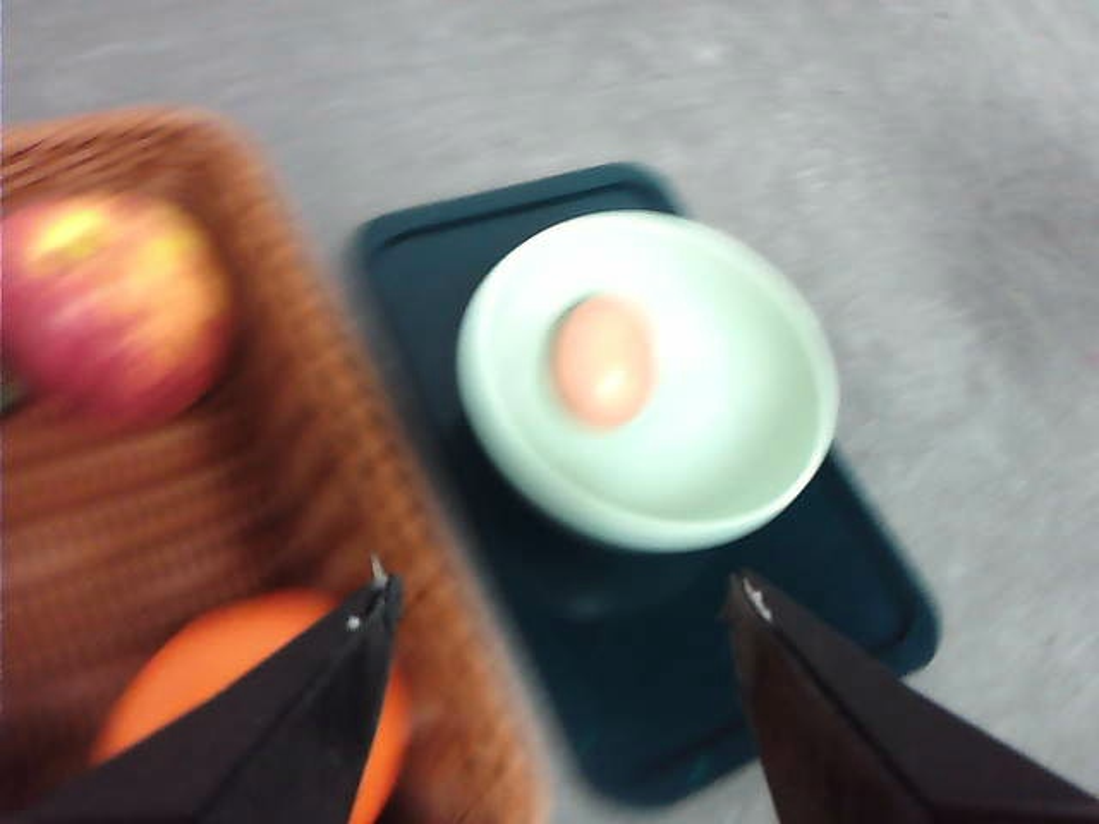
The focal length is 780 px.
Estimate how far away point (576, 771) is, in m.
0.276
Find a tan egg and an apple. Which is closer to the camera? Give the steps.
Tan egg: pixel (601, 359), depth ≈ 33.2 cm
Apple: pixel (115, 330), depth ≈ 23.8 cm
Compare the depths: 23.8 < 33.2
Answer: apple
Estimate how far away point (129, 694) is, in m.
0.209
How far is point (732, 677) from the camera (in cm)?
30.1
